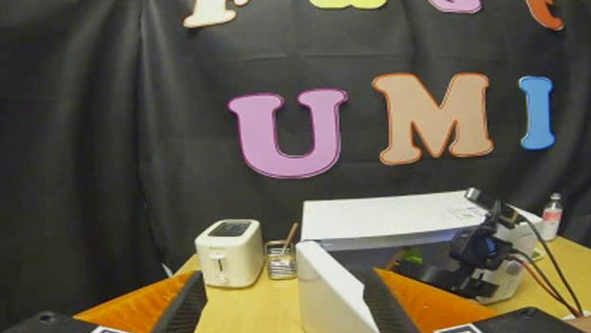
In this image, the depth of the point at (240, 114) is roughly 794 millimetres.
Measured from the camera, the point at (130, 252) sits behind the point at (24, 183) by 302 millimetres.
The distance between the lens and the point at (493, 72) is 743 millimetres.
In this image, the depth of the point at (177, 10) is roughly 757 millimetres.
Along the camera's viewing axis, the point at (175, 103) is 801 millimetres out.
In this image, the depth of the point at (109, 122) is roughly 725 millimetres.
